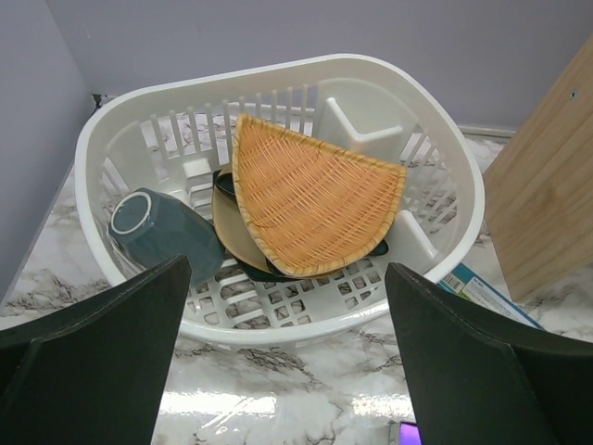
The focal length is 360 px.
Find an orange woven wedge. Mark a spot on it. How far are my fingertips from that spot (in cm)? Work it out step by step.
Where the fingertips would meet: at (283, 272), depth ≈ 14.9 cm
Orange woven wedge: at (318, 203), depth ≈ 45.9 cm
Forward = object depth - fingertip depth = 45.9 - 14.9 = 31.0 cm
Right of the fingertips ≈ 3.1 cm
Down from the fingertips ≈ -4.8 cm
Total distance = sqrt(forward^2 + right^2 + down^2) = sqrt(31.0^2 + 3.1^2 + (-4.8)^2) = 31.5 cm
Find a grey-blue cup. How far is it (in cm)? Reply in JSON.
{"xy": [153, 226], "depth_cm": 34.1}
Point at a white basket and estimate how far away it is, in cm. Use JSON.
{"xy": [357, 102], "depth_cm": 51.2}
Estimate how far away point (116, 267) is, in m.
0.293
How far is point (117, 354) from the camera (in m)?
0.094
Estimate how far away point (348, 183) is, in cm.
47.7
